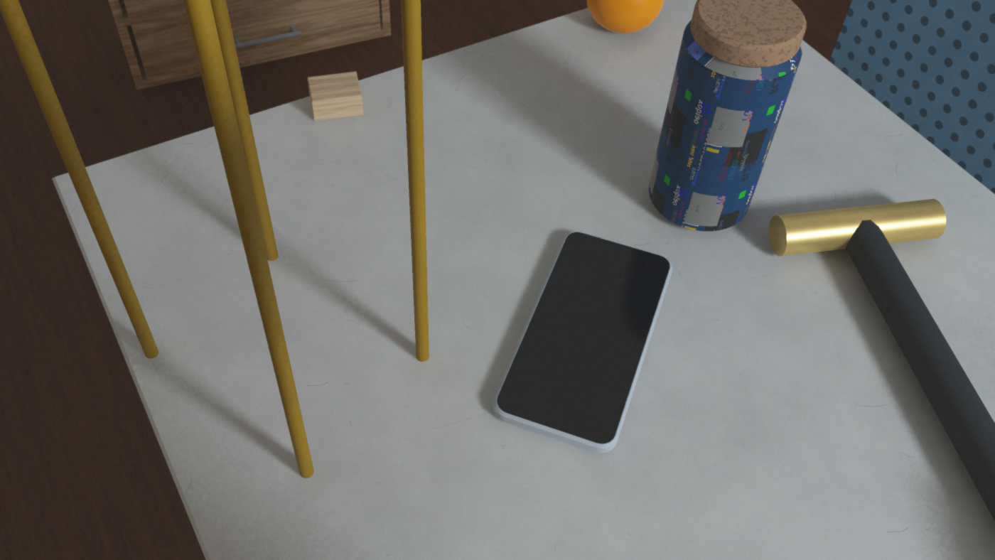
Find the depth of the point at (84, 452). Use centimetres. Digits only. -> 142.4
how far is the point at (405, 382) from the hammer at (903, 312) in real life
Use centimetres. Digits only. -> 29.8
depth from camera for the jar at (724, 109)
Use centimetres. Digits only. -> 54.7
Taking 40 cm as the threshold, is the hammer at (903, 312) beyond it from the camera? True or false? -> true
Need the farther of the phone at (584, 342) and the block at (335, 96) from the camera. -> block
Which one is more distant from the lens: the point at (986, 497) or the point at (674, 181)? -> point at (674, 181)
